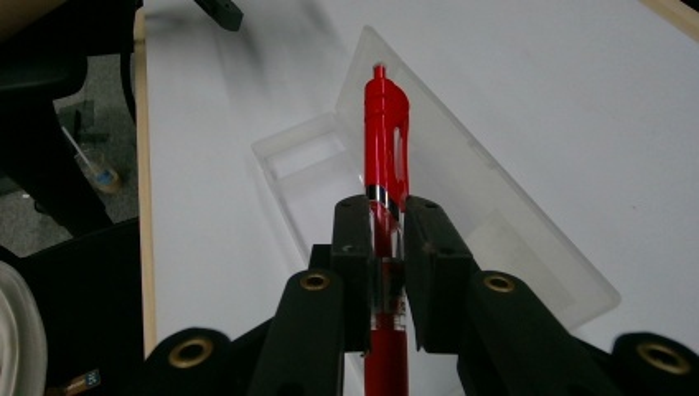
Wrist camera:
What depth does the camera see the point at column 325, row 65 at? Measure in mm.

approx. 347 mm

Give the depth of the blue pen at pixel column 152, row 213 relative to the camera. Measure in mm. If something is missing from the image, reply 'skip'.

skip

